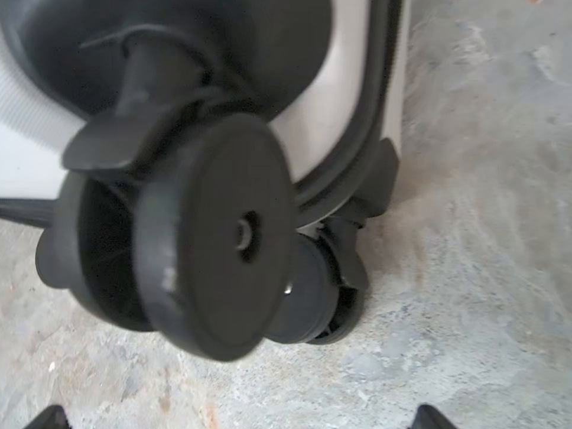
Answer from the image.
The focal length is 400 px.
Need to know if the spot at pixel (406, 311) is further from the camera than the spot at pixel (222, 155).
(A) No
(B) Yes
B
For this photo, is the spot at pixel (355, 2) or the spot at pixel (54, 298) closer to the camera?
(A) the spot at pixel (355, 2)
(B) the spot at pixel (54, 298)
A
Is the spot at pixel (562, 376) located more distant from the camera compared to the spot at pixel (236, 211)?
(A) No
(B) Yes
B
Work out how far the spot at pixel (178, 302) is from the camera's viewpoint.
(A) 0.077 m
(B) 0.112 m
A
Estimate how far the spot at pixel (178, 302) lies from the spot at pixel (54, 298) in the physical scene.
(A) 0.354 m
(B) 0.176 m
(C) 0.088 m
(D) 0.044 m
A
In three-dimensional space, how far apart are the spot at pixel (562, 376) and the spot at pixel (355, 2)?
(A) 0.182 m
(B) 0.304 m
A
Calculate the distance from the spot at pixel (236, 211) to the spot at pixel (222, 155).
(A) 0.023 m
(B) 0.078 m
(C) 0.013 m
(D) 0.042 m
C
